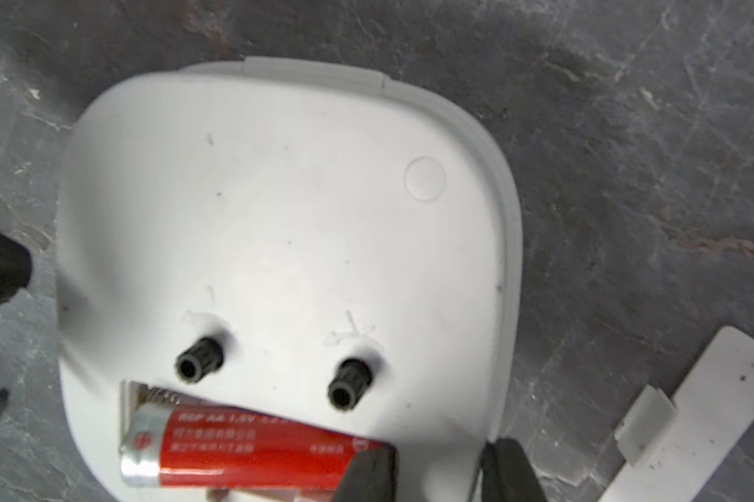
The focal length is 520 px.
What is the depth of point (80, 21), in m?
0.14
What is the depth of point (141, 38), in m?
0.14
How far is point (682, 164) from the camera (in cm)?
11.6
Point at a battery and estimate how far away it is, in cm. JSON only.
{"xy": [188, 446], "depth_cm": 9.7}
